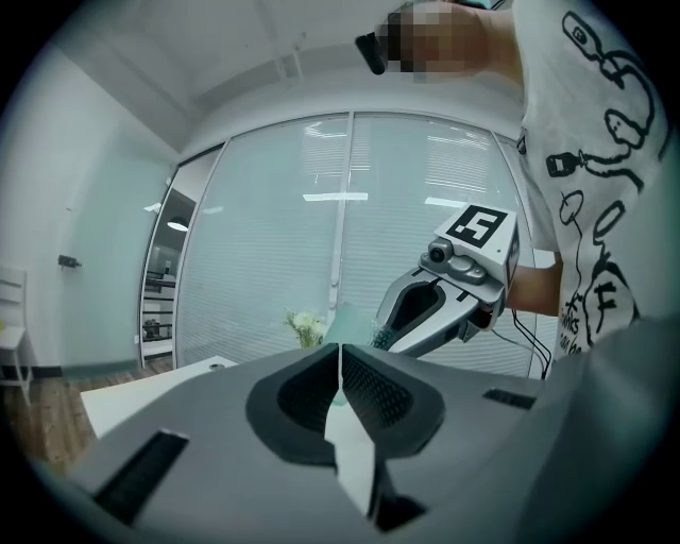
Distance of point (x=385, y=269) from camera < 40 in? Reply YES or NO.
YES
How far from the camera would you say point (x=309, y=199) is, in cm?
78.8 cm
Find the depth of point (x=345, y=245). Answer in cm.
71.6 cm
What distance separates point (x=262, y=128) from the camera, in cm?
99.9 cm
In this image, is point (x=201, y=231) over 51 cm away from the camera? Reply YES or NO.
YES
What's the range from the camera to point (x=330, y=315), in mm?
665 mm
